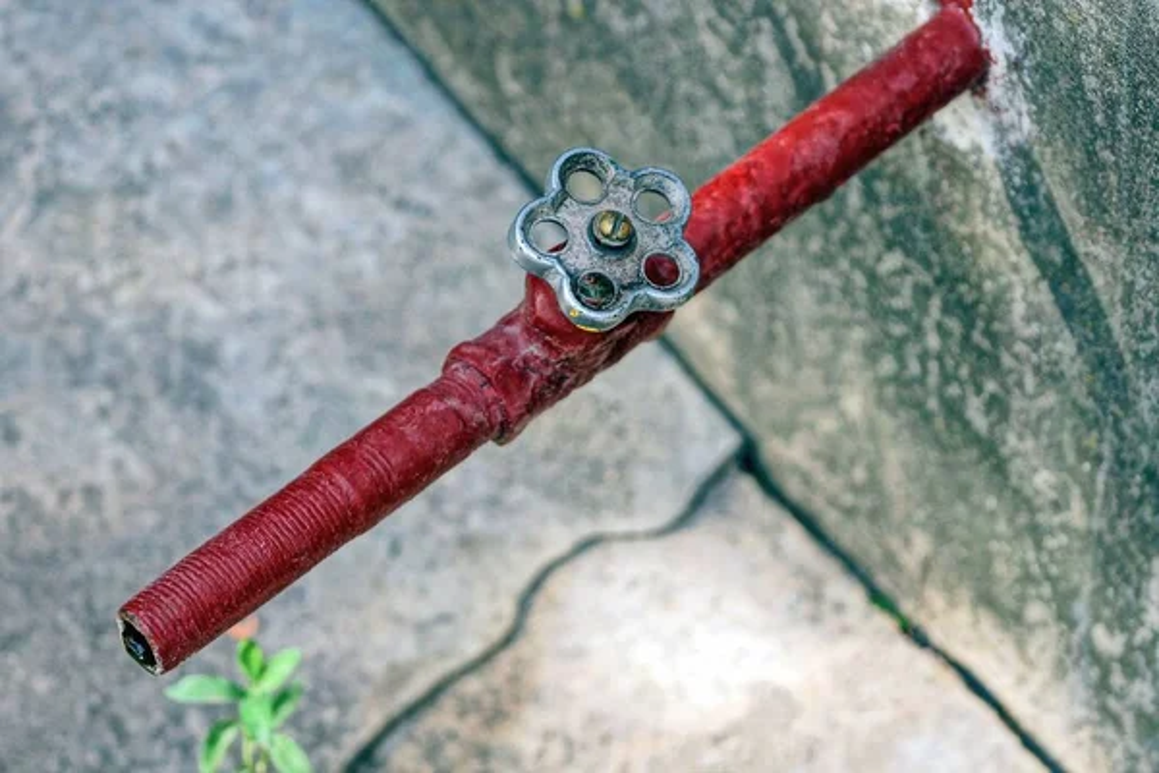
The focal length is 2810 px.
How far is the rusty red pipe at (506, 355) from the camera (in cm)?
90.2
